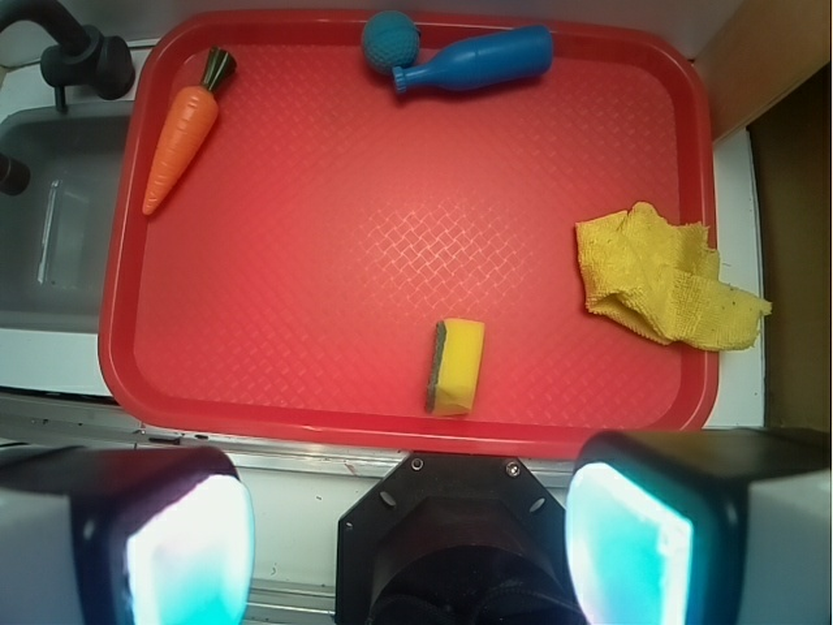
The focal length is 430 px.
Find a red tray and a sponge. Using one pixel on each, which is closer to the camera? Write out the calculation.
Red tray: at (326, 261), depth ≈ 30.3 cm
Sponge: at (458, 366), depth ≈ 25.0 cm
Comparison: 25.0 < 30.3
Closer to the camera: sponge
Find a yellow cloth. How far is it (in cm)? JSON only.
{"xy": [667, 280], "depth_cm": 28.6}
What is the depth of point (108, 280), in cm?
29.1
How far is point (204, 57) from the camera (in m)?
0.321
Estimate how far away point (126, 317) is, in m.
0.296
